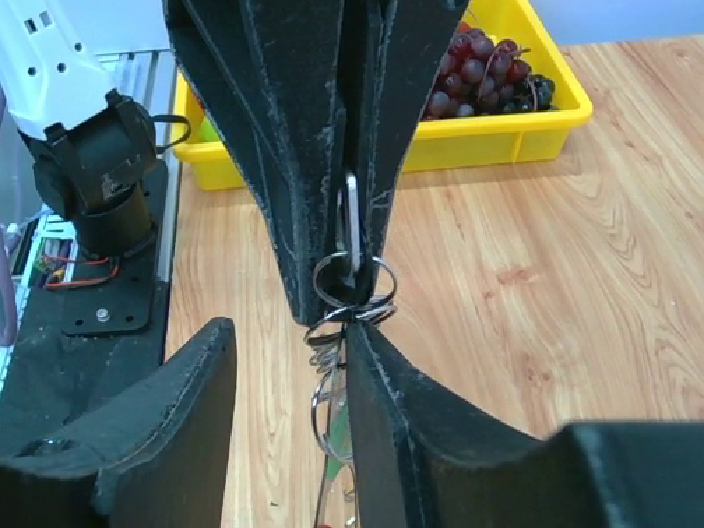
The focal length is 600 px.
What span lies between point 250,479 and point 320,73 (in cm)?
34.9

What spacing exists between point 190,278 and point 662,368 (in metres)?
0.37

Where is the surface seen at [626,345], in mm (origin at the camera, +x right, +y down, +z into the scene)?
(202, 61, 464)

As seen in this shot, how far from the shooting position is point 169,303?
483 millimetres

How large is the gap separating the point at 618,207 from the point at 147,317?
0.42m

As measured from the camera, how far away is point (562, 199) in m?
0.56

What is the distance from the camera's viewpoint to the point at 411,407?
9.1 centimetres

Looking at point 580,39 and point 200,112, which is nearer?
point 200,112

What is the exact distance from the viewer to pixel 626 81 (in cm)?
67.3

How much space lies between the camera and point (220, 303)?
0.48 metres

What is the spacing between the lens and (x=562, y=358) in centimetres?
45.6

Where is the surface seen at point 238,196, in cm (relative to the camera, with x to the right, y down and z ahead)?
(-10.9, -6.4, 56.0)

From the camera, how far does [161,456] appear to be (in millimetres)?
69

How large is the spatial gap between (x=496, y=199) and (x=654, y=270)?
0.14 m

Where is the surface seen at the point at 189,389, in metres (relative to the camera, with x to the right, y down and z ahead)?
(-0.027, 0.020, 0.095)

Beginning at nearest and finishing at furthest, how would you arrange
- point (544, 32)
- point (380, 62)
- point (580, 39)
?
point (380, 62) → point (544, 32) → point (580, 39)

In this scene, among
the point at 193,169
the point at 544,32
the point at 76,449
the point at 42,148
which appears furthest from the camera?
the point at 544,32

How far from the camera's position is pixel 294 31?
0.09 m

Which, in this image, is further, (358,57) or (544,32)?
(544,32)

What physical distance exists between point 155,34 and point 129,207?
335 mm

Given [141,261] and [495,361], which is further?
[141,261]

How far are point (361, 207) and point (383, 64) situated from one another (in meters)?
0.03

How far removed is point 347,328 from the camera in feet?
0.46
